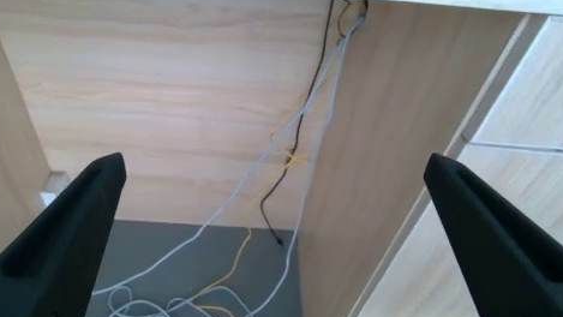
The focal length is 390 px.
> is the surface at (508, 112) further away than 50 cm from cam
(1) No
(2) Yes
1
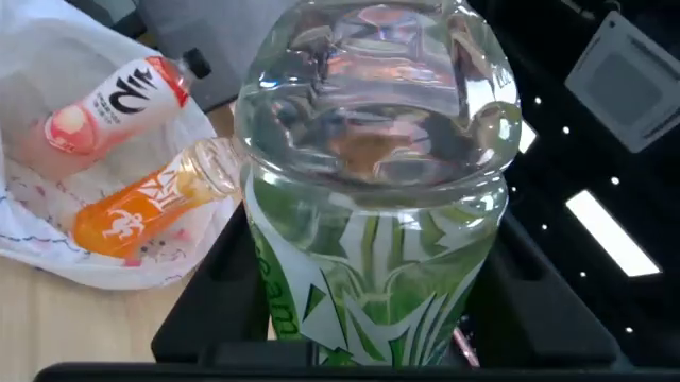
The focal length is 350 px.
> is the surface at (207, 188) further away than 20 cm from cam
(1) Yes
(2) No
1
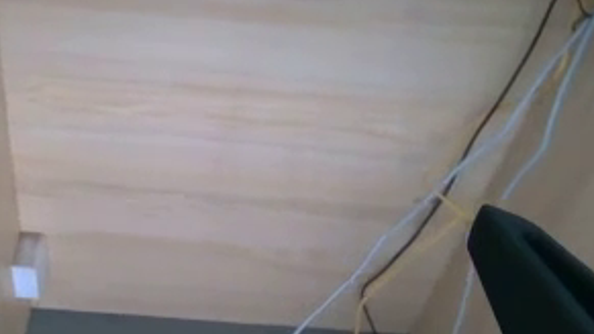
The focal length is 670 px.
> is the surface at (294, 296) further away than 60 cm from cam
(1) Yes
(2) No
1
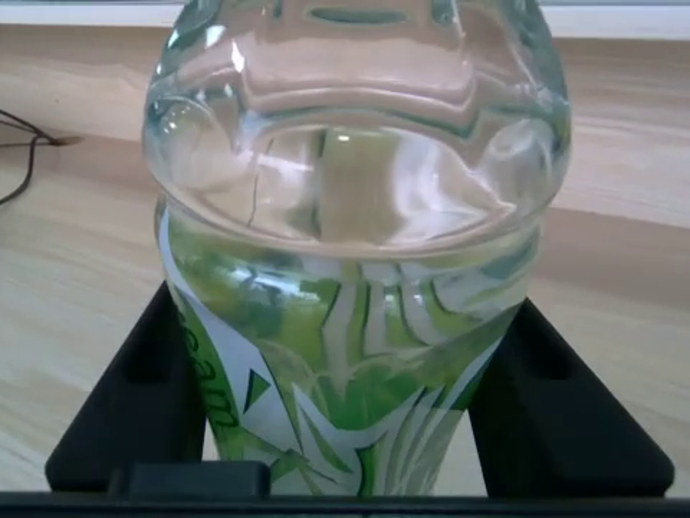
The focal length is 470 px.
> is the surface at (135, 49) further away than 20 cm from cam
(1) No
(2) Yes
2
